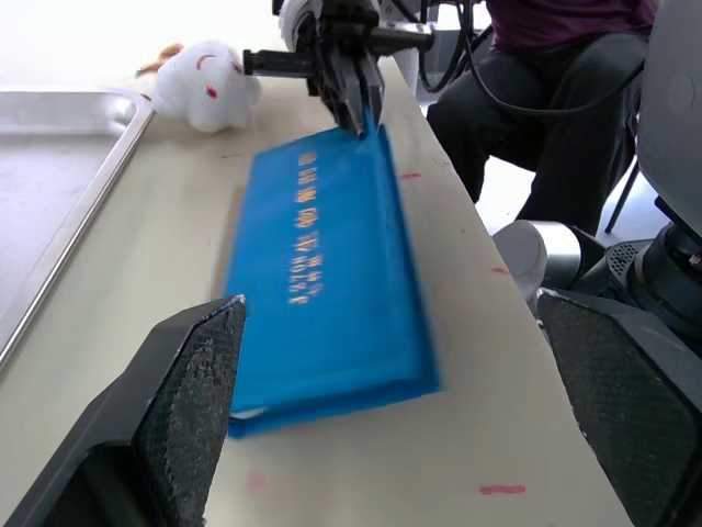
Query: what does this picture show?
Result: a robot gripper is holding one end of a flat blue package over a pale table, with a white plush toy and a metal tray nearby.
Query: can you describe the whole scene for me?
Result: a blue package with gold-coloured lettering is tilted over a pale tabletop, with a black gripper holding its far end. a white plush toy and a shiny metal tray are on the left, and the dark jaws of another gripper show at the bottom corners. someone in dark pants and a purple top is sitting in the background.
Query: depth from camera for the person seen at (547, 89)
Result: 34.5 in
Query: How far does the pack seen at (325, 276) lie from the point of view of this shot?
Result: 7.4 in
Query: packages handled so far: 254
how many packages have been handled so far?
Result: 254 packages have been handled so far.
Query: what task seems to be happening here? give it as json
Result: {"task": "handling a blue package with robot grippers"}
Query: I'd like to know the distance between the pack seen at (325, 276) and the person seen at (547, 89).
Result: 34.7 in
